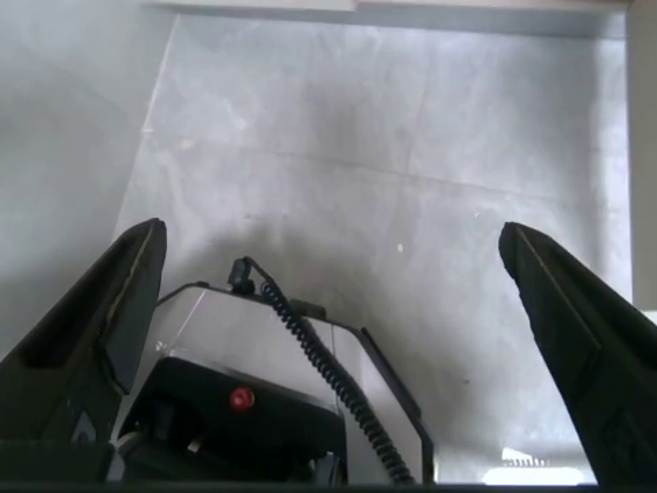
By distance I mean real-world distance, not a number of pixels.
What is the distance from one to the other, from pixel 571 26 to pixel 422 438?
0.649 m

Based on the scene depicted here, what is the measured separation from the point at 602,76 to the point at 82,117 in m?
0.877

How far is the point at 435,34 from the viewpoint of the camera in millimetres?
790

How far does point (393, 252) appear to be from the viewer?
766 millimetres

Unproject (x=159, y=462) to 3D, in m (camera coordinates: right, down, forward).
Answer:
(-0.187, 0.239, 0.485)

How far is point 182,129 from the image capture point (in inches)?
35.60

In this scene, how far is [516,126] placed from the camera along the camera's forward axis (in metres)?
0.742

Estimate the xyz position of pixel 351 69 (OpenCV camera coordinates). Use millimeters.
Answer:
(40, -324, 822)

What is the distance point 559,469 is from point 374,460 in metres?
0.331

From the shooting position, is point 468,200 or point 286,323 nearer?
point 286,323

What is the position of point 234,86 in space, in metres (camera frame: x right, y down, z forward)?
(-0.187, -0.317, 0.880)

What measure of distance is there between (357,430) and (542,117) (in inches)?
22.12

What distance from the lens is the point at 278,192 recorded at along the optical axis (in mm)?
835

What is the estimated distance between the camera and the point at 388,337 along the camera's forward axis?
746 millimetres

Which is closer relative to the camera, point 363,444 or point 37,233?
point 363,444

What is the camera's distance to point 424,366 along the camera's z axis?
2.383 ft

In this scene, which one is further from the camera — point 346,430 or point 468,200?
point 468,200

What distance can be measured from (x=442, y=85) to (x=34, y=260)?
0.776m

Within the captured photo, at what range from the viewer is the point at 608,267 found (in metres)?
0.681

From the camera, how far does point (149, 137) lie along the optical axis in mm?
923

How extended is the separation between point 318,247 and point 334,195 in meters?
0.098
